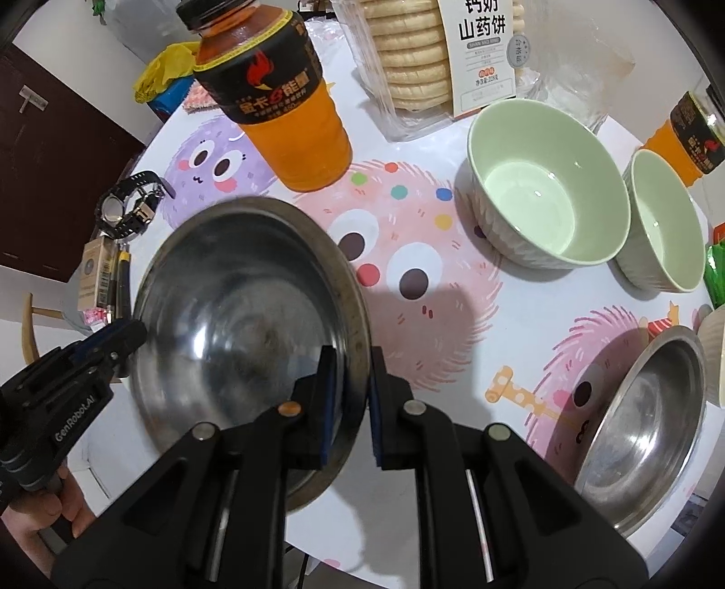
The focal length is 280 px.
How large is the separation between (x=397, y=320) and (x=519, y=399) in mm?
104

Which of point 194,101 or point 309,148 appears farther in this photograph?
point 194,101

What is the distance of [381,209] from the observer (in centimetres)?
19.7

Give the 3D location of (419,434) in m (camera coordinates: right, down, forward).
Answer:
(0.020, 0.043, 0.070)

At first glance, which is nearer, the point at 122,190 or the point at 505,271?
the point at 505,271

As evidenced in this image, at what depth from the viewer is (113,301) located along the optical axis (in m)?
0.222

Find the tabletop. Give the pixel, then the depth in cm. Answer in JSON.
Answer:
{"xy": [453, 326], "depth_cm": 17.1}

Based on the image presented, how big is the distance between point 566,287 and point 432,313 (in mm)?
107

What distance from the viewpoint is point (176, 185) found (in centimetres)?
24.9

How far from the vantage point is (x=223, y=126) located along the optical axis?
0.830ft

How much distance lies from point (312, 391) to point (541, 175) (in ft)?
0.751

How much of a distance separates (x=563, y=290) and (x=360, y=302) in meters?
0.156

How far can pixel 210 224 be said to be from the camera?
15.0 centimetres

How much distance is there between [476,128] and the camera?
133 millimetres

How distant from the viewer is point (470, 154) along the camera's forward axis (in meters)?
0.128

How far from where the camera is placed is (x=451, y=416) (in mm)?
159

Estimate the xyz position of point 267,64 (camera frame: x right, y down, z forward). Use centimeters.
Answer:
(-3.9, -10.3, 9.6)

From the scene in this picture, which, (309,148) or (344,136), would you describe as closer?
(309,148)
